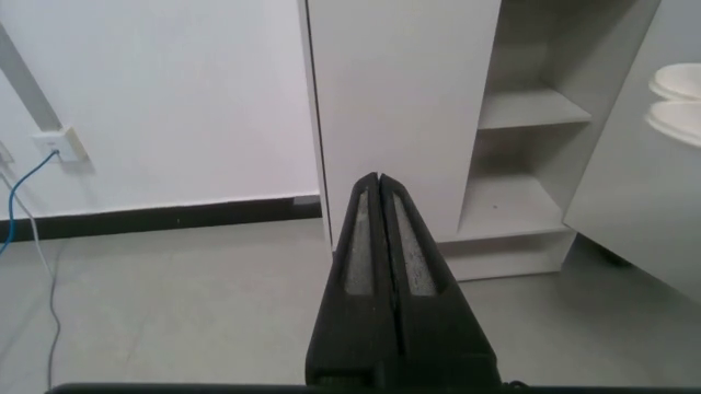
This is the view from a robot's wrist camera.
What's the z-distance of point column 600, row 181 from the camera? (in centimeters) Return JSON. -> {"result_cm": 53.8}
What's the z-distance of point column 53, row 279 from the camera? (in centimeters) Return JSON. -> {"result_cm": 74.2}
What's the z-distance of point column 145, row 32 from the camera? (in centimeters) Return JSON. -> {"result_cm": 59.7}
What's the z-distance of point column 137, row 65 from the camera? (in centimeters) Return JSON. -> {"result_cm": 62.4}
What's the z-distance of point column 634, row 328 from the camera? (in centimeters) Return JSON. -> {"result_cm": 62.1}
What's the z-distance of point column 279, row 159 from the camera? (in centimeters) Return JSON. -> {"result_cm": 74.9}
